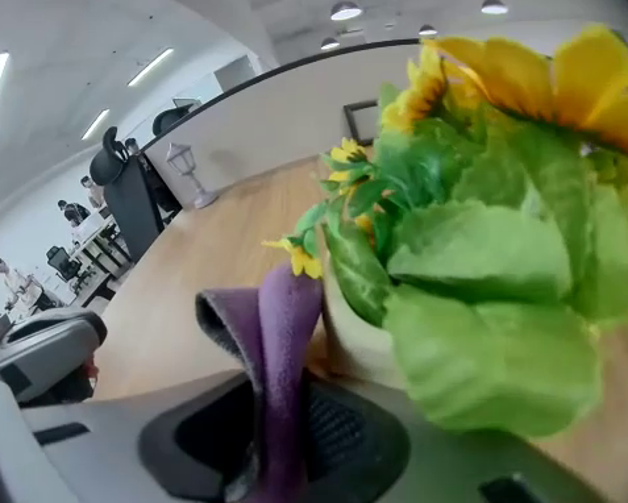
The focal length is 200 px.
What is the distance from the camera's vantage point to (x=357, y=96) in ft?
1.464

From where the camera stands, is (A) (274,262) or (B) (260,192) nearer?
(A) (274,262)

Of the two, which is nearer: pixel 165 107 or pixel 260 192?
pixel 260 192

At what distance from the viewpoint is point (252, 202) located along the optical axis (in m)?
0.412

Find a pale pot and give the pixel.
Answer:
(362, 333)

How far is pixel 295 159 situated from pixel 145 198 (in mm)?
519

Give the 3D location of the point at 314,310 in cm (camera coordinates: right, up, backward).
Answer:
(0.0, -2.9, -9.7)

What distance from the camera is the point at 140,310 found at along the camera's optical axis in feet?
0.769

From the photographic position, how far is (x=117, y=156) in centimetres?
45.7

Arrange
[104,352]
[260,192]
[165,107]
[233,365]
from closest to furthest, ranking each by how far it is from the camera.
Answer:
[233,365]
[104,352]
[260,192]
[165,107]

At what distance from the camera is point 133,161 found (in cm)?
46.8

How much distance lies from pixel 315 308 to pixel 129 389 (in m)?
0.243

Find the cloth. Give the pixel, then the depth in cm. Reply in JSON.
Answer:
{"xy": [275, 386], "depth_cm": 7.5}

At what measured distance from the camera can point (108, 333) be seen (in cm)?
20.7

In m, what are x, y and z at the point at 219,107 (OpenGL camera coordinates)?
(-0.235, 0.395, -0.433)

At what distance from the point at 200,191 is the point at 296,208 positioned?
0.353 meters

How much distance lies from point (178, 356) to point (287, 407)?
0.158m

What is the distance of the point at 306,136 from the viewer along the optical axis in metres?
0.509

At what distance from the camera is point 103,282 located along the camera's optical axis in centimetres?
63.3
